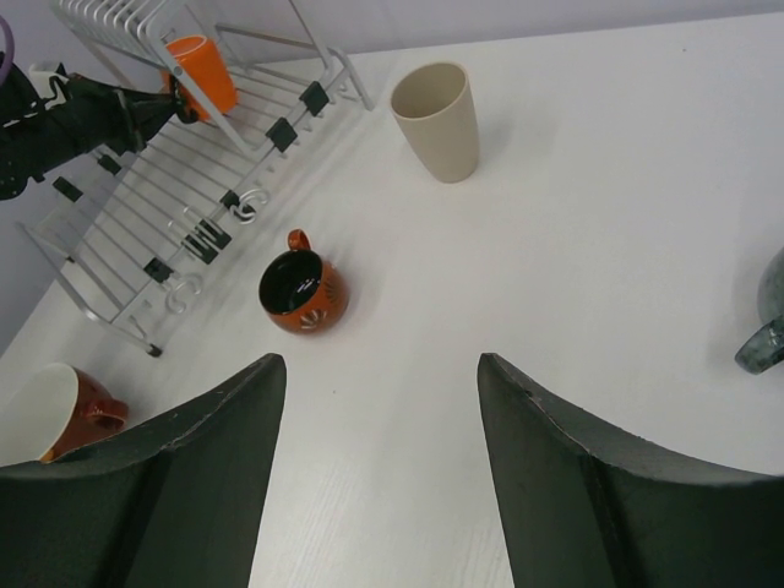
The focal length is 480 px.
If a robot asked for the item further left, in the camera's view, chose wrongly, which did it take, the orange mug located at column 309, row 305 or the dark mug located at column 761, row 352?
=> the dark mug
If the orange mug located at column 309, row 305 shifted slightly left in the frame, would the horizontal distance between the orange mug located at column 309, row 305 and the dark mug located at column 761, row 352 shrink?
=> no
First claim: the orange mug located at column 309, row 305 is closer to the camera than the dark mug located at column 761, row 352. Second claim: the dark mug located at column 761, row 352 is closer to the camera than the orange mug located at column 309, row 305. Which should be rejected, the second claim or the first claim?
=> the first claim
